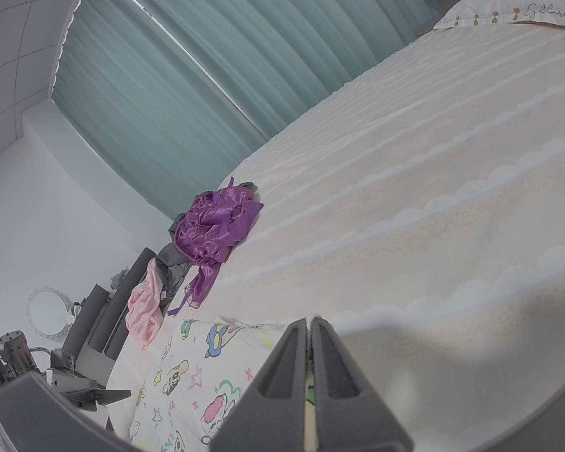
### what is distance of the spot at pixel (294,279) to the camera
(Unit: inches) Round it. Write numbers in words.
eight inches

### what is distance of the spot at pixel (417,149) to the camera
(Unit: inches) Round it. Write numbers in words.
seven inches

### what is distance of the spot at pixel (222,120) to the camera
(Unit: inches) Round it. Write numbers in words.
fifty-five inches

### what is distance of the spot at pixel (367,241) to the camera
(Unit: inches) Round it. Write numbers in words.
six inches

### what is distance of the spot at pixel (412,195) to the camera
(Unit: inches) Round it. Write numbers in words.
six inches

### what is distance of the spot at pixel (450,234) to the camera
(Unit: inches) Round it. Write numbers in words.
four inches

